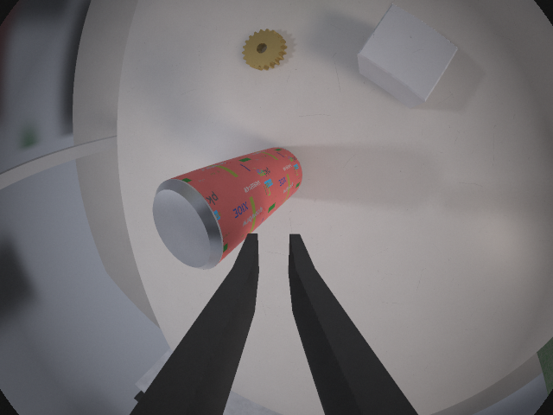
> whether the gear located at <270, 54> is farther from the viewer than the can located at <223, 204>
A. No
B. Yes
B. Yes
> How much distance separates the camera from the spot at pixel <480, 95>?
A. 14.1 cm
B. 4.7 cm
C. 9.8 cm
D. 6.8 cm
C. 9.8 cm
> The gear located at <270, 54> and the spot at pixel <245, 373>: distance?
A. 75.3 cm
B. 153.8 cm
A. 75.3 cm
